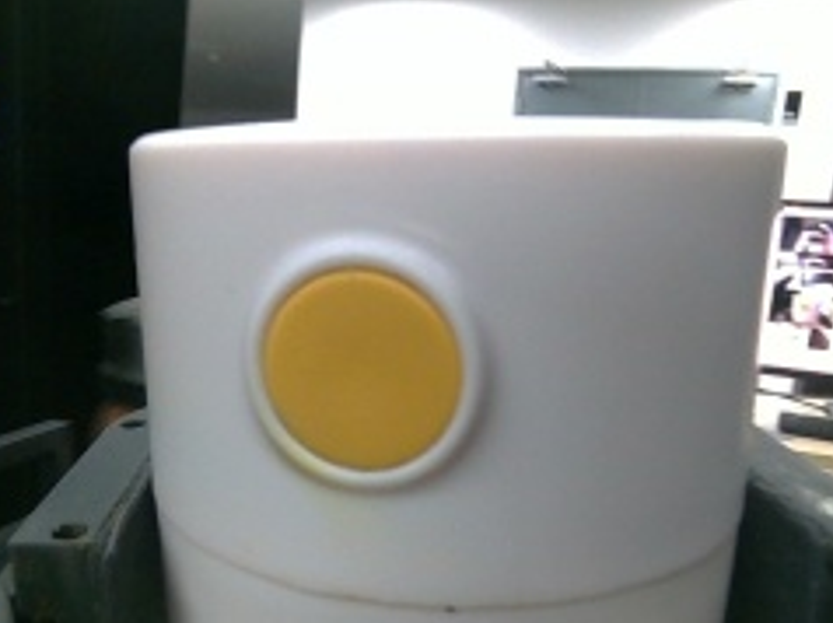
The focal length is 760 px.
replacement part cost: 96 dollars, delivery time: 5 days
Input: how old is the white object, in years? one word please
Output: unknown
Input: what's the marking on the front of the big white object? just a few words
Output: a yellow circle with white rim
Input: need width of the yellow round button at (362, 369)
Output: Roughly 1.6 cm.
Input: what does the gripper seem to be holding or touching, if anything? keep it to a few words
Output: a white rounded container-like object
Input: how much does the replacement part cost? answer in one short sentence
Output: the replacement part costs 96 dollars.
